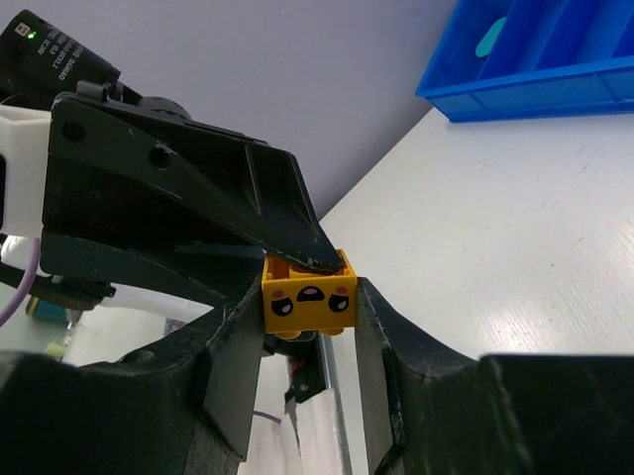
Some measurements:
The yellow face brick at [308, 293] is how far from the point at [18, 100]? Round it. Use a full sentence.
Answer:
In the real scene, the point at [18, 100] and the yellow face brick at [308, 293] are separated by 0.19 meters, point to point.
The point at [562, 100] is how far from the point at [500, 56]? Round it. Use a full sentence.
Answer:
In the real scene, the point at [500, 56] and the point at [562, 100] are separated by 0.13 meters, point to point.
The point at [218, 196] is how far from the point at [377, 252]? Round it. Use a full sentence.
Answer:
In the real scene, the point at [377, 252] and the point at [218, 196] are separated by 0.51 meters, point to point.
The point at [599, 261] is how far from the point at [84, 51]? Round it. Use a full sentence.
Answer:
In the real scene, the point at [84, 51] and the point at [599, 261] are separated by 0.45 meters, point to point.
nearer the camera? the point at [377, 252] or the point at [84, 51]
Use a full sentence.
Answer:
Of the point at [377, 252] and the point at [84, 51], nearest the camera position is the point at [84, 51].
